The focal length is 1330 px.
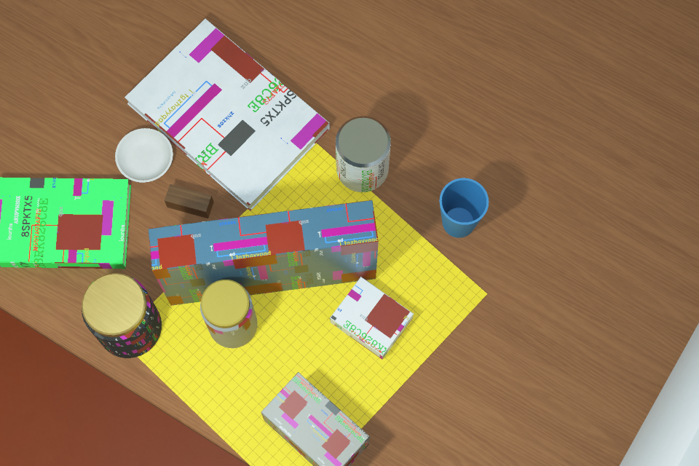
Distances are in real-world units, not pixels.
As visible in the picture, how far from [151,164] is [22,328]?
0.84 metres

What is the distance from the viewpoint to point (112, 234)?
1.83 metres

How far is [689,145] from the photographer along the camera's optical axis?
189.3cm

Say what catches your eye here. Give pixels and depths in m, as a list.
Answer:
- bowl (143, 155): 1.885 m

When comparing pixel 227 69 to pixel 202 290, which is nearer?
pixel 202 290

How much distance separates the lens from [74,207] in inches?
72.39

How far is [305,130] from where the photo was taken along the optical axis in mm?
1871

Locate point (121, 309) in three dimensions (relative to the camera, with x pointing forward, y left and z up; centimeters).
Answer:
(168.3, 28.8, -9.7)

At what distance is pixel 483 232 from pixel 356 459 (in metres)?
0.36

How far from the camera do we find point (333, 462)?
5.535 feet

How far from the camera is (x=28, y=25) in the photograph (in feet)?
6.39

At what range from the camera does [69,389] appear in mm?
2553

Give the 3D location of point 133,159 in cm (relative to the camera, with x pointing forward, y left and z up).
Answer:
(188.3, 30.6, 10.4)

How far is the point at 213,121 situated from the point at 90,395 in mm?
877

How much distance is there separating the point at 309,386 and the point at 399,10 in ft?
1.94

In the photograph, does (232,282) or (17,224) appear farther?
(17,224)

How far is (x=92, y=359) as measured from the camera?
1.80m
